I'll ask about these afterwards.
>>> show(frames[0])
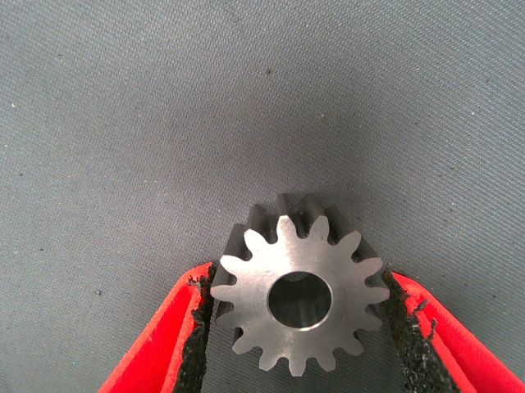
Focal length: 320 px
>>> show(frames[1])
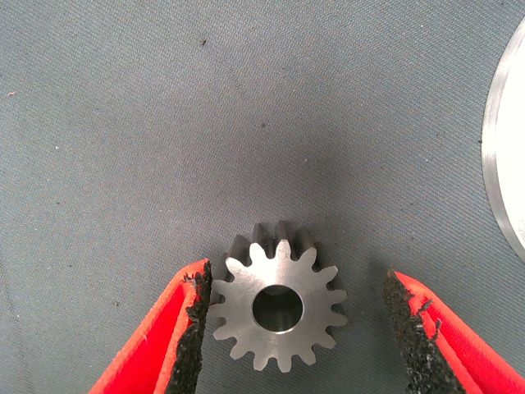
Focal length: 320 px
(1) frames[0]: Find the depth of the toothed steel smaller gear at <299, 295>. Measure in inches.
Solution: 3.4 inches
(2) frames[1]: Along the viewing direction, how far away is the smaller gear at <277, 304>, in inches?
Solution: 3.9 inches
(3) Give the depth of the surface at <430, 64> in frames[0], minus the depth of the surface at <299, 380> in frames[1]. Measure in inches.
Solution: -1.5 inches
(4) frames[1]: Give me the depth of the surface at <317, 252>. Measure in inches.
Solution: 3.9 inches
